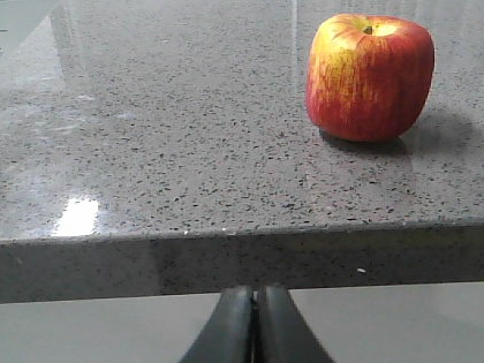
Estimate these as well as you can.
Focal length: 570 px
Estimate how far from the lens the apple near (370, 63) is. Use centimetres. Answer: 29.1 centimetres
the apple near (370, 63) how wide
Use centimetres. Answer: 6.6 centimetres
